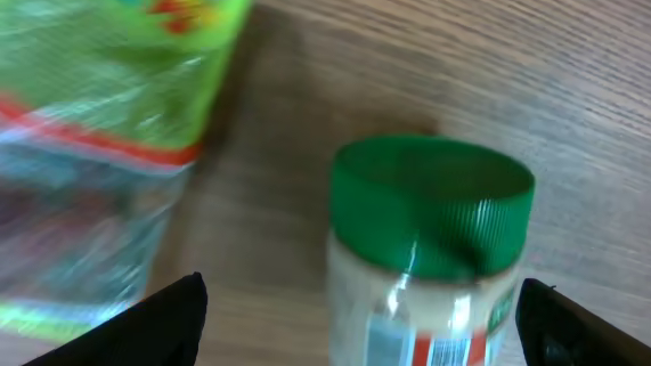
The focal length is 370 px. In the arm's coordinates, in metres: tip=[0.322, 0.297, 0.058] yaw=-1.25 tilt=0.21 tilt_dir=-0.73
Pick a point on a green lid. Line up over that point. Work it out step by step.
Green lid: at (422, 201)
Where the gripper would land: (353, 269)
Offset right in the image ≈ 0.018 m
Offset up in the image ≈ 0.022 m
Image right, in the arm's axes = (cos(yaw), sin(yaw)) = (cos(-1.25), sin(-1.25)) = (0.315, -0.949)
Image up, in the arm's axes = (-sin(yaw), cos(yaw)) = (0.949, 0.315)
Move = offset right * image right + offset up * image up = 0.018 * (0.315, -0.949) + 0.022 * (0.949, 0.315) = (0.027, -0.010) m
Target = tip + move = (0.322, 0.297) + (0.027, -0.010) = (0.349, 0.287) m
Length of the move = sqrt(0.027^2 + (-0.010)^2) = 0.029 m
Lined up before the move (within 0.02 m)? 0.029 >= 0.02, so no
